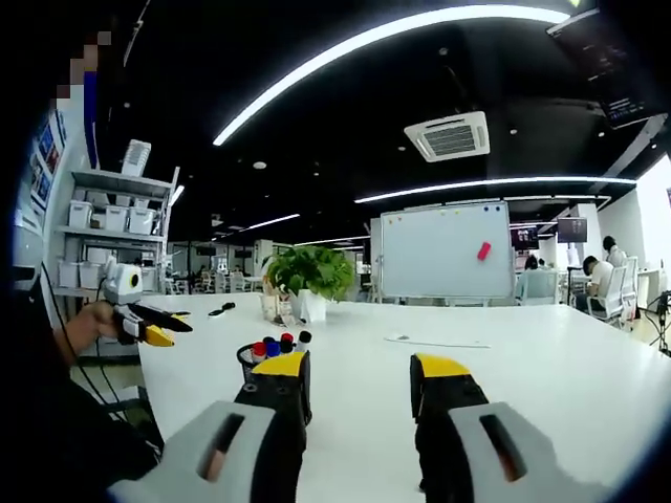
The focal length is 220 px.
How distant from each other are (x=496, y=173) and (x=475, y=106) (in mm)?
1824

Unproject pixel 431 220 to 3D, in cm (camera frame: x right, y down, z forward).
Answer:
(53.2, -23.4, 139.4)

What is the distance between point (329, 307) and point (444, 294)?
28.61 inches

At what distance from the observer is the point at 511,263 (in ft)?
3.55

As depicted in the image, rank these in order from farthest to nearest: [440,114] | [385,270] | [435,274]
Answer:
[440,114]
[385,270]
[435,274]

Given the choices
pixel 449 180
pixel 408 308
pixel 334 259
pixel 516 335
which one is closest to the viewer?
pixel 516 335

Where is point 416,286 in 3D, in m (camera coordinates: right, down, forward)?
(0.435, 0.206, 1.425)

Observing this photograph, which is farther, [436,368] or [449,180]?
[449,180]

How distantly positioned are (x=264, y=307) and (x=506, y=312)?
41.04 inches

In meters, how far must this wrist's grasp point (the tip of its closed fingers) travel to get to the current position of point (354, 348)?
0.44

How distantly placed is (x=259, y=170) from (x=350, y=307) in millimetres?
3311

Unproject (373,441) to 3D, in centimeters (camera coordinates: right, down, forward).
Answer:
(2.5, 20.9, 18.2)

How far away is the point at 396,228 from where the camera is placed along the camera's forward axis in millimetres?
1533

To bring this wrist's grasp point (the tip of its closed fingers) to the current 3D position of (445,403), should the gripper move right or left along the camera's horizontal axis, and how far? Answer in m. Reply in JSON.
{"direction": "right", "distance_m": 0.021}

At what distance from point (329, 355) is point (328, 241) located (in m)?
5.26

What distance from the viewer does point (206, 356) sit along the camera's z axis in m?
0.38

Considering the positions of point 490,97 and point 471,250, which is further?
point 490,97

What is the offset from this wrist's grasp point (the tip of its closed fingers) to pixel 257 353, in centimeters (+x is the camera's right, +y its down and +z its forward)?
(-10.6, 4.3, 6.4)

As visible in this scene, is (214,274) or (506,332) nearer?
(506,332)

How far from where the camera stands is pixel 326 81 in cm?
173.3

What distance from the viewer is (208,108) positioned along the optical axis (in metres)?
1.82

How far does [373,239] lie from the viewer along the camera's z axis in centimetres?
525.9

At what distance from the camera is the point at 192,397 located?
8.45 inches

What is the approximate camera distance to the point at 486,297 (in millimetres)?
1158

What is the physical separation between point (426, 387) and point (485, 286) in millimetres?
1358

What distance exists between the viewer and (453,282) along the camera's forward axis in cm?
128.8

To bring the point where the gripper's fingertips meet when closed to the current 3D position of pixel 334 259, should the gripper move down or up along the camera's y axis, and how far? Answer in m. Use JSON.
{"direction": "up", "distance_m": 0.041}
